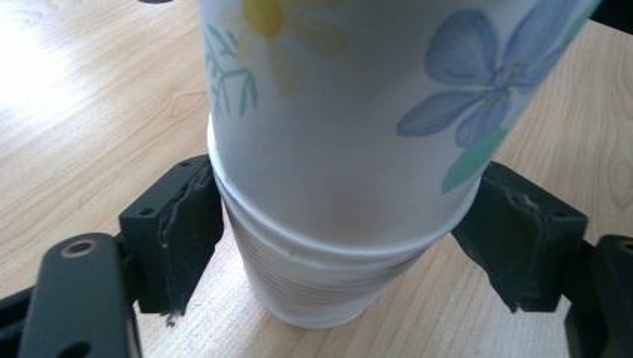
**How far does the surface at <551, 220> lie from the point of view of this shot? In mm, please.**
66mm

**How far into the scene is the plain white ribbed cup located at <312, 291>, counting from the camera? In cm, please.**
9.0cm

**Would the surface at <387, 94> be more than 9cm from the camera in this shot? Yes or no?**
no

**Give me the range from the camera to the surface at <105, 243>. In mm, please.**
67mm

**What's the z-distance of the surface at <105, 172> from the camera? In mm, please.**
195mm

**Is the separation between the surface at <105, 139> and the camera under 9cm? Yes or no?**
no

